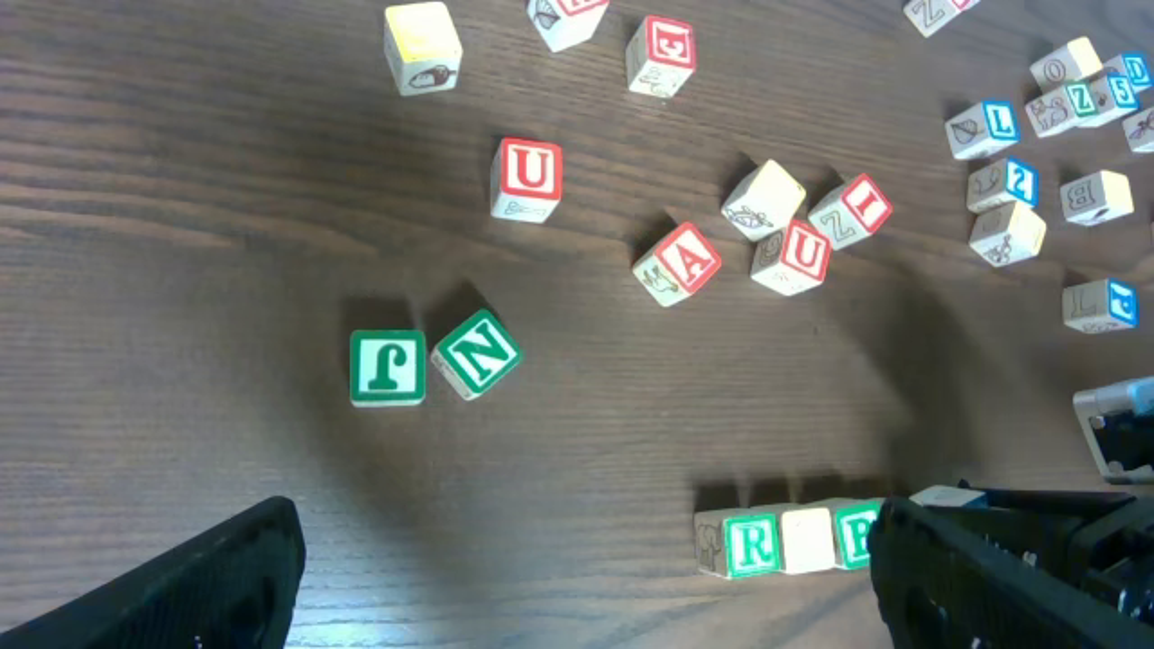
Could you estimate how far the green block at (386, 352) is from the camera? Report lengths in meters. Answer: 0.249 meters
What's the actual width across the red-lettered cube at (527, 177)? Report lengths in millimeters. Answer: 35 millimeters
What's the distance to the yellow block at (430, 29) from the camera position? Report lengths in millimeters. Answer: 284 millimeters
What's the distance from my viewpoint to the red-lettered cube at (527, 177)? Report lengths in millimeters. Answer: 286 millimeters
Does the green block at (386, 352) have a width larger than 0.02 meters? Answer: Yep
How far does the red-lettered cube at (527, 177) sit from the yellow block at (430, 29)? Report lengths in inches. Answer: 3.4 inches
